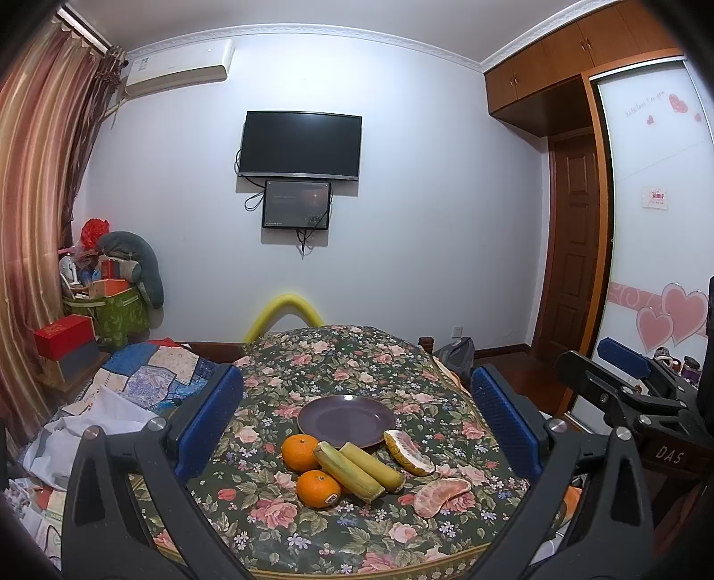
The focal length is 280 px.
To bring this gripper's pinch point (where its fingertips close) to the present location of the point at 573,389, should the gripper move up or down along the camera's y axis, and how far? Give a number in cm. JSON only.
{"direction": "down", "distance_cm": 1.9}

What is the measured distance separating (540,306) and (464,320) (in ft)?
2.678

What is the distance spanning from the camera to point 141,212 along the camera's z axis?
1354mm

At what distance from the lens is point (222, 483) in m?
0.291

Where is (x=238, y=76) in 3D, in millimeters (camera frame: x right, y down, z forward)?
(-810, -1439, 1317)

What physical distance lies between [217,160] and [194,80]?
2.293 ft

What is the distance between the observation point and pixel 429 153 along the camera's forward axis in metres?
1.703

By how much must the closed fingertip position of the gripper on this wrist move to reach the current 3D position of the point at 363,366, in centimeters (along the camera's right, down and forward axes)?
(1.8, 19.5, 65.0)

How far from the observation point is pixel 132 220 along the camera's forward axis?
4.415ft

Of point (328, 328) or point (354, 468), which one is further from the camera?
point (328, 328)

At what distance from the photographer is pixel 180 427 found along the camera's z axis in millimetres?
67

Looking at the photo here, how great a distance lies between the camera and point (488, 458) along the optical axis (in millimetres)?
402

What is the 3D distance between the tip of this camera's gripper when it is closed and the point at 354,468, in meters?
0.282

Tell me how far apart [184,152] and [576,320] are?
3094 mm

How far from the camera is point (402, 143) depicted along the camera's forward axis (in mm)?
1653

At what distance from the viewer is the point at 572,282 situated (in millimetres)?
1712

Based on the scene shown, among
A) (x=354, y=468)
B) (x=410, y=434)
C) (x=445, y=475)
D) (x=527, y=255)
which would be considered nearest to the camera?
(x=354, y=468)

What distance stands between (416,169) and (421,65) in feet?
3.024

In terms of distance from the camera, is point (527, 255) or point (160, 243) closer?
point (160, 243)

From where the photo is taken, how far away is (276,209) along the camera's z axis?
1502 mm

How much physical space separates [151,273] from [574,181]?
10.362 ft

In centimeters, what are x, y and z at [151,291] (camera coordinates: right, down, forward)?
(-129.0, 2.1, 136.3)

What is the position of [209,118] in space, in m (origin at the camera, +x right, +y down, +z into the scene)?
(-0.969, -1.104, 1.350)

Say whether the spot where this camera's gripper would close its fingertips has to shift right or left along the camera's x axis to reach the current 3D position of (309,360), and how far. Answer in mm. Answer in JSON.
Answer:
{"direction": "left", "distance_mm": 146}

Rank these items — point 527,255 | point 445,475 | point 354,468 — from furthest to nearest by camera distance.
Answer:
point 527,255 > point 445,475 > point 354,468

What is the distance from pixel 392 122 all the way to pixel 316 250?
3.348 feet
